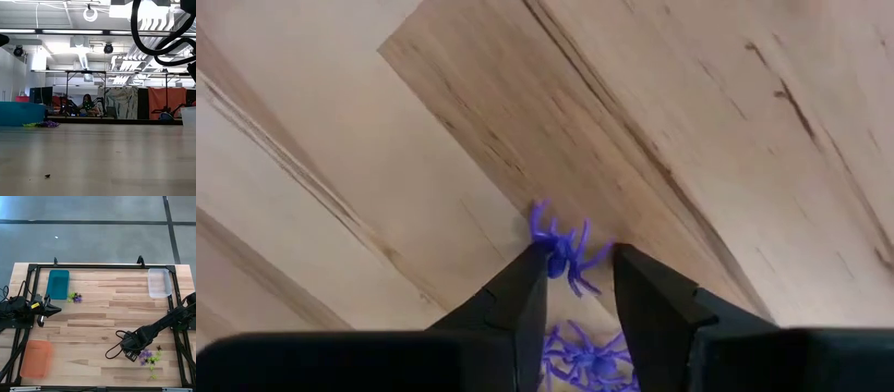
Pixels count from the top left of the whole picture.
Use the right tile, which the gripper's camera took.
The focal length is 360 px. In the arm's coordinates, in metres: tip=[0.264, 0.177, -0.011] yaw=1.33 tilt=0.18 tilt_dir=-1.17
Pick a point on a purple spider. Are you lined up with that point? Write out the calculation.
Purple spider: pixel (562, 249)
Spot straight below the gripper: (586, 255)
Offset right in the image ≈ -0.007 m
Offset up in the image ≈ 0.003 m
Image right, in the arm's axes = (cos(yaw), sin(yaw)) = (cos(1.33), sin(1.33)) = (0.238, 0.971)
Image up, in the arm's axes = (-sin(yaw), cos(yaw)) = (-0.971, 0.238)
Move = offset right · image right + offset up · image up = -0.007 · (0.238, 0.971) + 0.003 · (-0.971, 0.238) = (-0.005, -0.006) m
Goal = tip + move = (0.264, 0.177) + (-0.005, -0.006) = (0.259, 0.171) m
Length of the move = √((-0.005)² + (-0.006)²) = 0.008 m
Lined up (within 0.02 m)? 0.008 < 0.02, so yes
